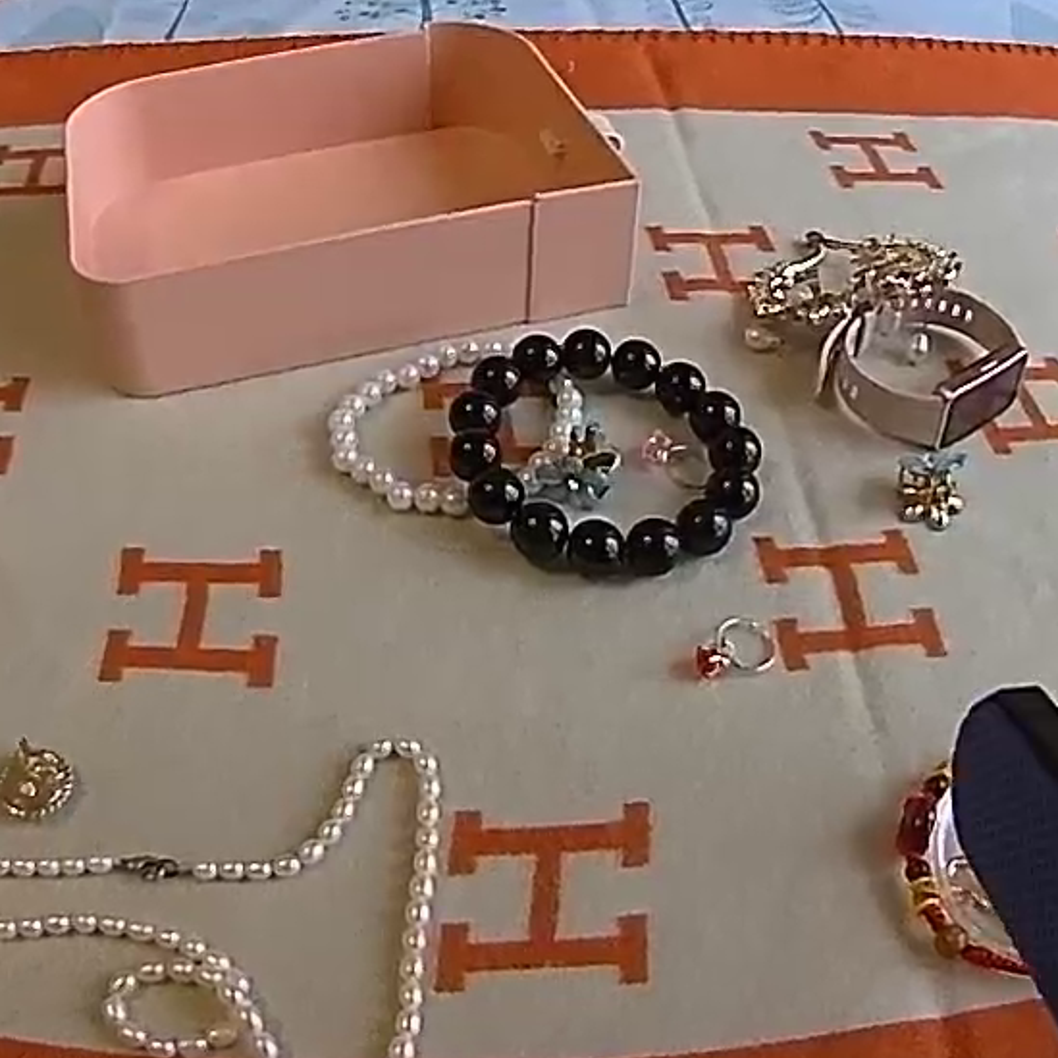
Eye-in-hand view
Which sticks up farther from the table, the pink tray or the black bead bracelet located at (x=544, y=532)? The pink tray is taller.
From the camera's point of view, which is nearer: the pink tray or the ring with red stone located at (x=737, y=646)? Closer: the ring with red stone
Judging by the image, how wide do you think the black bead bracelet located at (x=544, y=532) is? I'd estimate 8.9 centimetres.
